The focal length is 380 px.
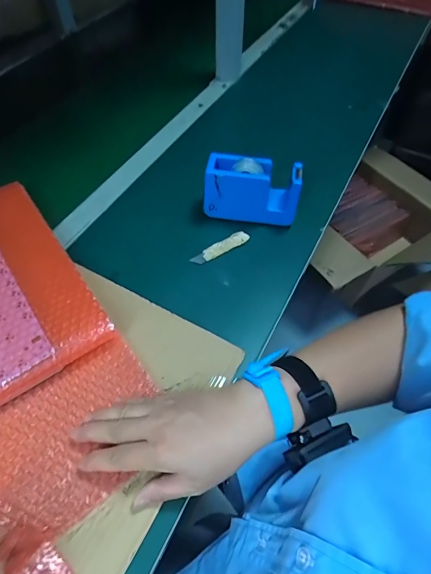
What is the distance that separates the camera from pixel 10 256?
46.3 cm

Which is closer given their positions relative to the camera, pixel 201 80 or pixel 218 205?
pixel 218 205

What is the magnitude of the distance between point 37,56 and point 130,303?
774 millimetres

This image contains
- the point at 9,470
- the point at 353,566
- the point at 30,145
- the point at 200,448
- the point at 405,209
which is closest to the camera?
the point at 353,566

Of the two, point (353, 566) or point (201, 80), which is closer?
point (353, 566)

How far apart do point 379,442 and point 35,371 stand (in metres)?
0.316

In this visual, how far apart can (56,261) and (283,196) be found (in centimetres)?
31.4

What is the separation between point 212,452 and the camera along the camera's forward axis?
0.319 metres

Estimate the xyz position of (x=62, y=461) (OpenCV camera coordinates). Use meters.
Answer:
(-0.145, 0.165, 0.355)

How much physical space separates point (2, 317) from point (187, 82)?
0.690 m

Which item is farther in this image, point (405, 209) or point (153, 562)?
point (405, 209)

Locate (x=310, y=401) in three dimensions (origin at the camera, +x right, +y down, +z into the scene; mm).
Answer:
(86, 103, 339)

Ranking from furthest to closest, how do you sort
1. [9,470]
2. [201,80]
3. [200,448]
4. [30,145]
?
[30,145]
[201,80]
[9,470]
[200,448]

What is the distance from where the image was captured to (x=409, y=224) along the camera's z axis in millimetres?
1338

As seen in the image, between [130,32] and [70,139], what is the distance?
342mm

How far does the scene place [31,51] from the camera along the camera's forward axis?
0.880 metres

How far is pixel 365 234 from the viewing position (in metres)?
1.309

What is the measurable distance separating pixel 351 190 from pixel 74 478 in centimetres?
134.3

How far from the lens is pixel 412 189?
134.4 centimetres

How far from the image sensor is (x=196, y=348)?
0.448 meters

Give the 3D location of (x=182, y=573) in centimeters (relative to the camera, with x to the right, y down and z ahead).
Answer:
(-4.5, 38.9, 51.1)

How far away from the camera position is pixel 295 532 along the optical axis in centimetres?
25.9

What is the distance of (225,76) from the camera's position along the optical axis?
0.793 m
